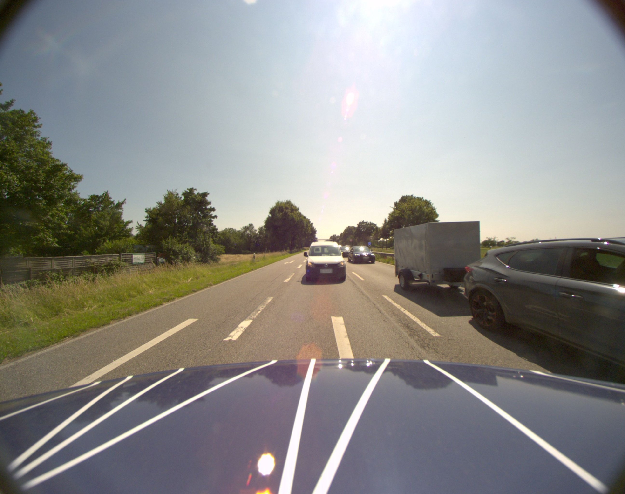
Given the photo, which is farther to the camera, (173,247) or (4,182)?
(173,247)

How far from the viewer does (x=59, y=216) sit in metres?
10.1

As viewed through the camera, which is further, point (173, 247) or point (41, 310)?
point (173, 247)

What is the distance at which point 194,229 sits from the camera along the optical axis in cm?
2980

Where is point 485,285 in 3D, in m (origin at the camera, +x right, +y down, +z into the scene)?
(2.87, 0.61, 3.68)

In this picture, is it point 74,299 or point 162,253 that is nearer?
point 74,299

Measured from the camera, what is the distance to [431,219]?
41976 millimetres

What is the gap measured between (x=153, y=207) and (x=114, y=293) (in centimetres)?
2581

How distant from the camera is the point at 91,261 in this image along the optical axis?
1398cm

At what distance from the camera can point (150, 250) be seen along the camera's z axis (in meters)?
25.8

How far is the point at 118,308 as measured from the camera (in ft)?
22.2

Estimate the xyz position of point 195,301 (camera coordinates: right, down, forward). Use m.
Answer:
(-3.80, 1.67, 7.06)

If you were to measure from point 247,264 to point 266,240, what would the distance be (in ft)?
185

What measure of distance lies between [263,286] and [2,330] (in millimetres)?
6509

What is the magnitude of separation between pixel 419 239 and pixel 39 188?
16.1 m

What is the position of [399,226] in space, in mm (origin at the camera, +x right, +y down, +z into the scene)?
(18882, -5087, 48206)

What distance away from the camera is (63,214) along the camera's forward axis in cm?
1060

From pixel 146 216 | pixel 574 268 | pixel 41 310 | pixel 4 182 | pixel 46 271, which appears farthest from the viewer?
pixel 146 216

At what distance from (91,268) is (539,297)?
20.4 metres

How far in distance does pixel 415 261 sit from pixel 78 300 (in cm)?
1004

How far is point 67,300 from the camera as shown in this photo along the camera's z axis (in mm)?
6049

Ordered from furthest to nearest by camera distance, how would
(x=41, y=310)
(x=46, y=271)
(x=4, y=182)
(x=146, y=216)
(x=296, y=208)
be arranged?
1. (x=296, y=208)
2. (x=146, y=216)
3. (x=46, y=271)
4. (x=4, y=182)
5. (x=41, y=310)

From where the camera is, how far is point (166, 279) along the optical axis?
1012cm
